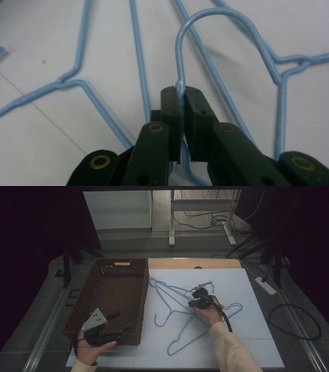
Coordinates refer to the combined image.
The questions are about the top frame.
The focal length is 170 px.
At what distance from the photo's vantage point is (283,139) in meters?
0.110

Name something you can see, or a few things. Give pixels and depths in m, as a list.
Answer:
- pinched hook (179,52): 0.109 m

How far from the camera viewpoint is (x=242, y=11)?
0.141 metres

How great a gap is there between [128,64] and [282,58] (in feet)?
0.378

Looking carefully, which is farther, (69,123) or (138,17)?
(138,17)

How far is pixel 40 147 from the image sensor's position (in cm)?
12.4

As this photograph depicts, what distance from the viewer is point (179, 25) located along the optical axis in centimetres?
14.3

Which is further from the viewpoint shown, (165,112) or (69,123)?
(69,123)

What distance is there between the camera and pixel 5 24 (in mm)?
161

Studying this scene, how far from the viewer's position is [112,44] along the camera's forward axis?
0.144 m

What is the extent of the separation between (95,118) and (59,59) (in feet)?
0.208

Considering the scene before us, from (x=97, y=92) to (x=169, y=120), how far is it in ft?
0.263

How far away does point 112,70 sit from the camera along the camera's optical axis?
13.7 centimetres

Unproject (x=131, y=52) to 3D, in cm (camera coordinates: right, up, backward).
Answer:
(-2.6, 3.3, -14.0)

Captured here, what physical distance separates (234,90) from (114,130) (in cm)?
9.0

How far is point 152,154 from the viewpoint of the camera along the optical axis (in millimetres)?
55

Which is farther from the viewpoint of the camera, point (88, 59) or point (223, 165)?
point (88, 59)

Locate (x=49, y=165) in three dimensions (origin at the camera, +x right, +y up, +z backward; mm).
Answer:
(-82, -51, -120)
